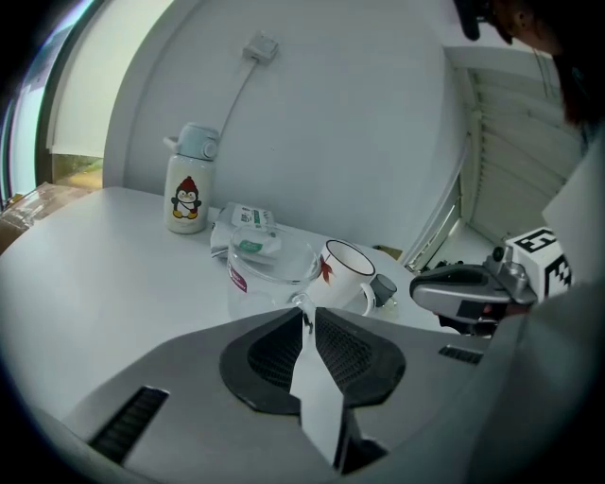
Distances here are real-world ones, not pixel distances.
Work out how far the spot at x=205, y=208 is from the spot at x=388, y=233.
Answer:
Roughly 1096 millimeters.
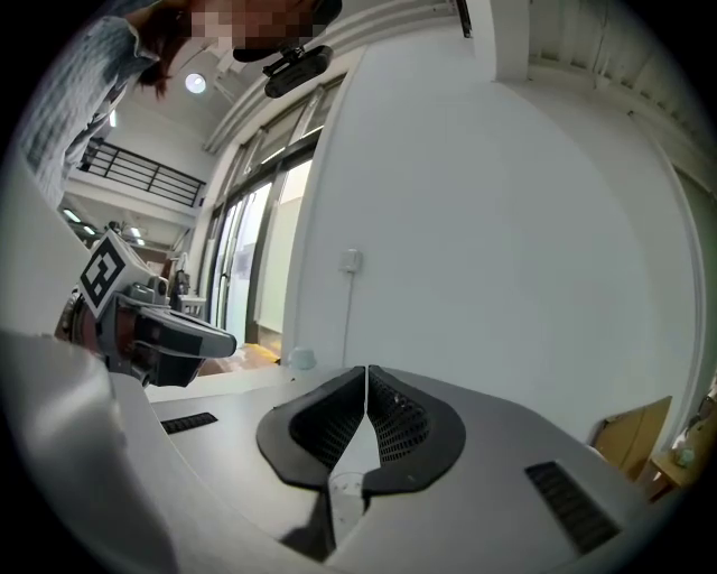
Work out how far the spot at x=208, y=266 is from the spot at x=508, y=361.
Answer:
Roughly 3710 millimeters.
